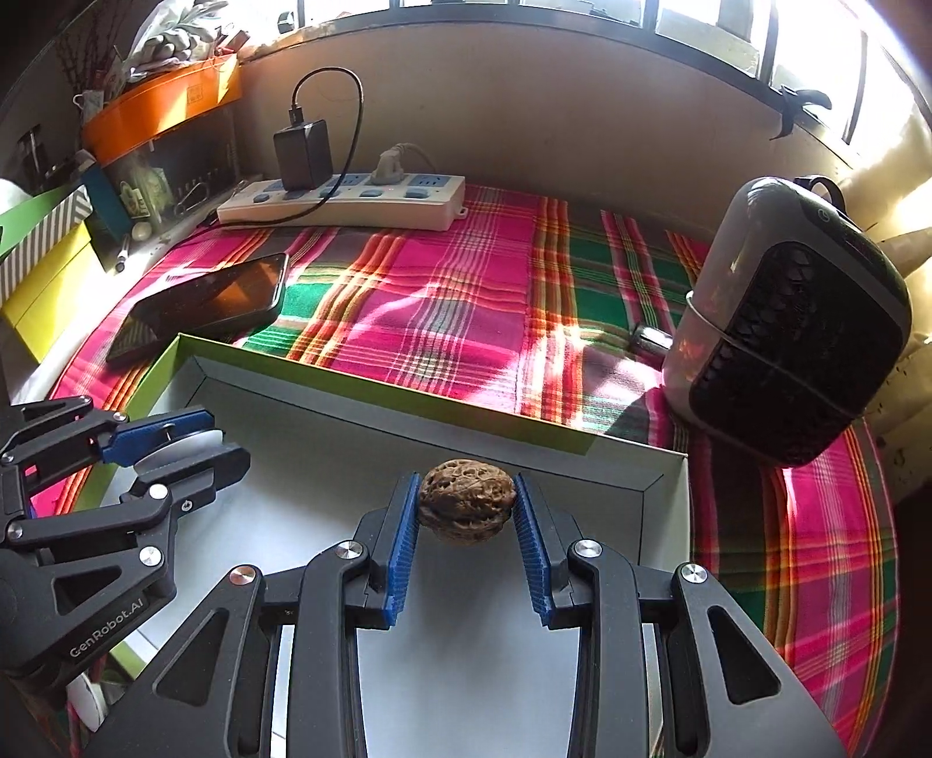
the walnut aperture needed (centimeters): 2.9
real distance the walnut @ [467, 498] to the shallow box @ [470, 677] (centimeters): 7.1
